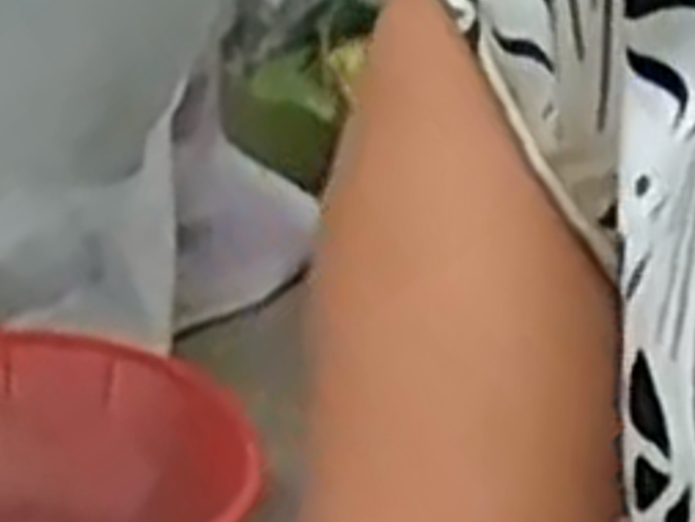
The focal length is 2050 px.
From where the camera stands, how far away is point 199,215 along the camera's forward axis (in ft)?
7.210

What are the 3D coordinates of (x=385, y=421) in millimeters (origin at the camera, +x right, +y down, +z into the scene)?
(6, 27, 351)

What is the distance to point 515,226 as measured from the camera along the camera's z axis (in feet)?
1.207

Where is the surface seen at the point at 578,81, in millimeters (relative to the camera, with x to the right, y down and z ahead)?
(37, -29, 333)

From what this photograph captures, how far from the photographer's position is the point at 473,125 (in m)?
0.386

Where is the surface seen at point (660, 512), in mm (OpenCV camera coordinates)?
(39, 31, 259)

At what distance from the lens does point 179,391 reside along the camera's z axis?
186.3cm

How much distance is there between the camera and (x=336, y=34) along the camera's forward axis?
2.492 metres

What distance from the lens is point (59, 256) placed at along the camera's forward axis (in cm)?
215.1

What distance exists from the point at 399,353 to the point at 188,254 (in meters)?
1.793

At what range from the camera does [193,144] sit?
7.160 ft

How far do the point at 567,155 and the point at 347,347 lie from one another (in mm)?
56

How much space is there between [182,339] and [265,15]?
633 millimetres

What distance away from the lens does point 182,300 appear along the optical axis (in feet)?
6.867

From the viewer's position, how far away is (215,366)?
1967 millimetres
